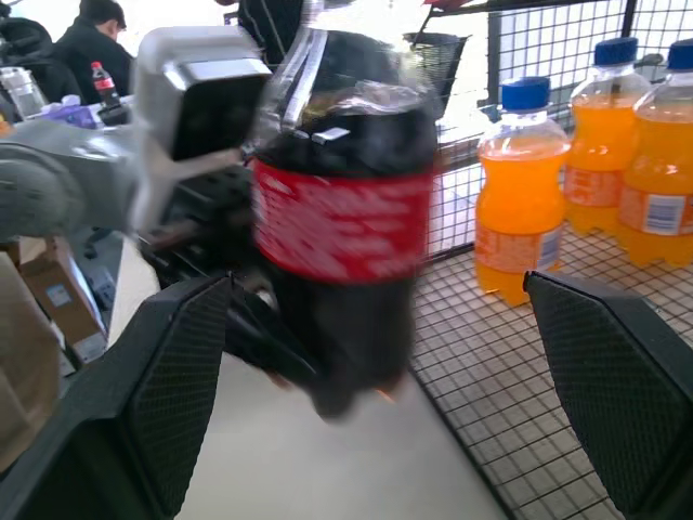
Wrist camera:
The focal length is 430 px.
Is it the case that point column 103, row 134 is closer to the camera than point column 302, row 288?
Nope.

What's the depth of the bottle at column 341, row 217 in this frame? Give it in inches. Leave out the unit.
4.7

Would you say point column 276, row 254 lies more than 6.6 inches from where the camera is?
Nope.

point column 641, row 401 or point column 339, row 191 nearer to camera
point column 641, row 401

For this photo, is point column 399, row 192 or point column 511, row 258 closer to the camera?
point column 399, row 192

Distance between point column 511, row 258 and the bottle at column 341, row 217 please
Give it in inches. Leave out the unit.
9.0

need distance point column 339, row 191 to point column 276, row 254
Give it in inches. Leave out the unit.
1.2

